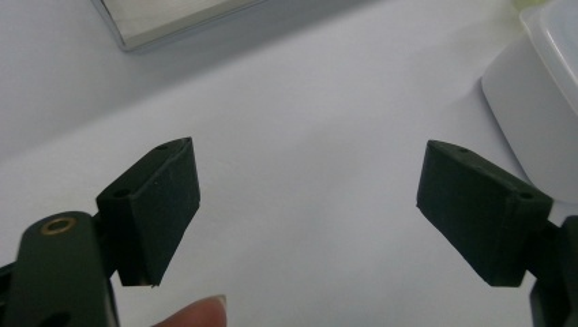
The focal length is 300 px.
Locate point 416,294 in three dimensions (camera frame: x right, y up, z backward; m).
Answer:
(0.075, -0.078, -0.174)

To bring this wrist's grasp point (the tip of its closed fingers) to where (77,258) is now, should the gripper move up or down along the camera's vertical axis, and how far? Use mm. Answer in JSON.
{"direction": "down", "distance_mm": 17}

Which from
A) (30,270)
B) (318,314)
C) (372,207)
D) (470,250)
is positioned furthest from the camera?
(372,207)

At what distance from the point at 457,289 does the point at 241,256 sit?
131mm

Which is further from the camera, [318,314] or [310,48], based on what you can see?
[310,48]

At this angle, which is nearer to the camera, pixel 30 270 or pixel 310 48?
pixel 30 270

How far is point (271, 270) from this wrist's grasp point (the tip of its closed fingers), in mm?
89

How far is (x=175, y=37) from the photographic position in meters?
0.233

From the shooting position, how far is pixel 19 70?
21.2 cm

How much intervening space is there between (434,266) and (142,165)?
0.572 ft

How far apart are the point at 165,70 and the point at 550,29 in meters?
0.249

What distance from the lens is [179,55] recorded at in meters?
0.227

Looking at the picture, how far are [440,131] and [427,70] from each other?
0.055 metres

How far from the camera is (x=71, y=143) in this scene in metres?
0.195

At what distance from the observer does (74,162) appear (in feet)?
0.624

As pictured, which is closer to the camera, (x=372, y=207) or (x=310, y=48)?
(x=372, y=207)

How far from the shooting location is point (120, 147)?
19.6cm

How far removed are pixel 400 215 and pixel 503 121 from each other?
0.107 metres

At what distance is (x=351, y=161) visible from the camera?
0.203 metres

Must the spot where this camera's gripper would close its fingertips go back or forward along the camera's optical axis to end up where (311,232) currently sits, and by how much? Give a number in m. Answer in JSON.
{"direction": "forward", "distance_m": 0.072}

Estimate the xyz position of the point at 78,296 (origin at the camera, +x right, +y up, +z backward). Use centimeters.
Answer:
(-3.6, -2.3, -5.0)

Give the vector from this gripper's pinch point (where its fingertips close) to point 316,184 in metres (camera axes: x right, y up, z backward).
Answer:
(0.008, -0.012, -0.084)

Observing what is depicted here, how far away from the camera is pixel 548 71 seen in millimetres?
167

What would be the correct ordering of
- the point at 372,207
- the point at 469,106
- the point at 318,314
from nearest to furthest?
the point at 318,314, the point at 372,207, the point at 469,106

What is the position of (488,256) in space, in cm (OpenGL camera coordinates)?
(5.3, -2.5, -7.8)

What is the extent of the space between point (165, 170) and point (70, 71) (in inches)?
7.66

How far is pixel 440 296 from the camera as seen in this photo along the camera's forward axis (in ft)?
0.573
